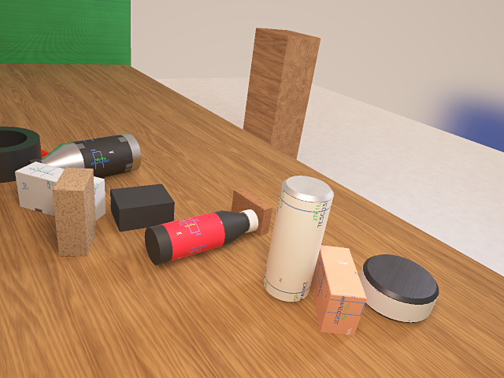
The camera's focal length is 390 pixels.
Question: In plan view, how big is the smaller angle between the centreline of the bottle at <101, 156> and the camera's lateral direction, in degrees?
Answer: approx. 45°

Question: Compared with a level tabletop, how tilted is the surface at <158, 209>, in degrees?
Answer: approx. 90°

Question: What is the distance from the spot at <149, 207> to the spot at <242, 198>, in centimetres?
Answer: approx. 13 centimeters

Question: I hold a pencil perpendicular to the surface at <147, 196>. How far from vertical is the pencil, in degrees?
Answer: approx. 0°

